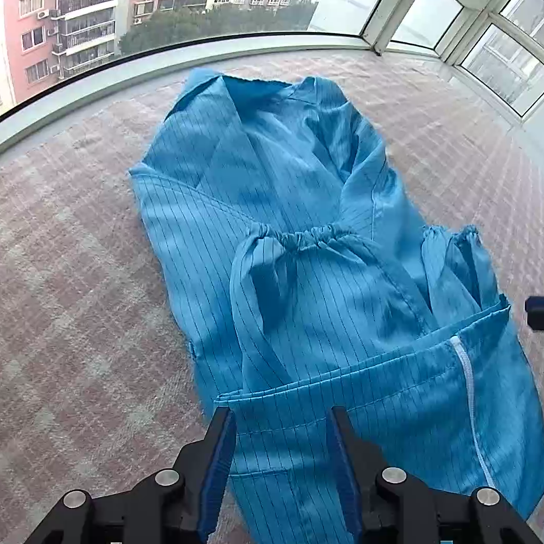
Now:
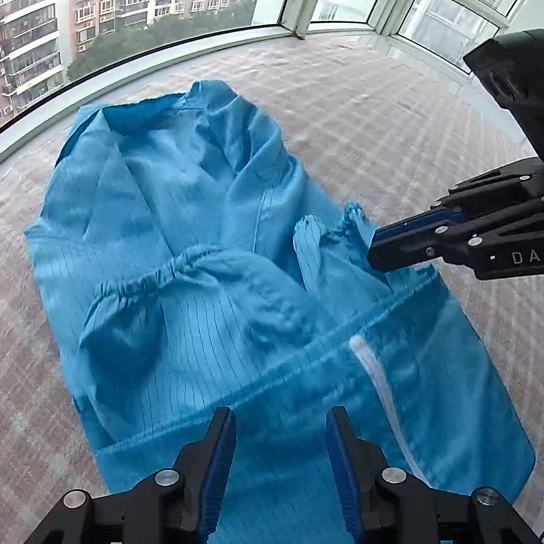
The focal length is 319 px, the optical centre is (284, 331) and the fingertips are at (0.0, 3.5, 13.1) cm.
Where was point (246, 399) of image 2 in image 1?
[388, 363]
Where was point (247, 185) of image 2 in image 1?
[360, 185]
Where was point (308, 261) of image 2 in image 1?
[434, 267]
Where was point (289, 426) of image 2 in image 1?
[415, 395]
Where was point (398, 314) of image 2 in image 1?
[479, 328]
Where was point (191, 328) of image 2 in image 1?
[324, 295]
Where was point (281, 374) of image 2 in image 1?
[411, 351]
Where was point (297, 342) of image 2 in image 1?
[414, 329]
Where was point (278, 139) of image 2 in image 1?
[383, 150]
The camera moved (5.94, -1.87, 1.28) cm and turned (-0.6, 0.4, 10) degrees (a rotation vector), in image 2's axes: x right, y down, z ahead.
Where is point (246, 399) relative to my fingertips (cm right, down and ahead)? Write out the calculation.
Same point in image 1: (388, 363)
Lens distortion: small
With the camera's turn undone = (388, 363) rotated by (0.6, -0.4, -10) degrees = (389, 341)
Shift in x = 389 - 246 = 143 px
Pixels from centre = 389 - 284 = 105 px
Depth = (focal length × move right - pixels from centre × move ahead) / shift = (319 × 5.94 - 105 × 1.28) / 143 = (1894.86 - 134.4) / 143 = 1760.46 / 143 = 12.3 cm
Right of the camera = (x - centre x) × depth / focal length = (246 - 284) × 12.3 / 319 = -1.5 cm
Down from the camera = (y - centre y) × depth / focal length = (399 - 331) × 12.3 / 319 = 2.6 cm
Offset = (right, down, depth) - fingertips = (-1.5, 2.6, 12.3) - (0.0, 3.5, 13.1) = (-1.5, -0.9, -0.8) cm
Would the fingertips close on that exact spot? yes
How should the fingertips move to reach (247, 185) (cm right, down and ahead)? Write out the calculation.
Same point in image 1: (360, 185)
Lens distortion: too large to triangulate
Depth ≈ 20.8 cm
Right of the camera ≈ -2.6 cm
Down from the camera ≈ -10.3 cm
Offset = (right, down, depth) - fingertips = (-2.6, -10.3, 20.8) - (0.0, 3.5, 13.1) = (-2.6, -13.8, 7.7) cm
Would the fingertips close on that exact spot? no
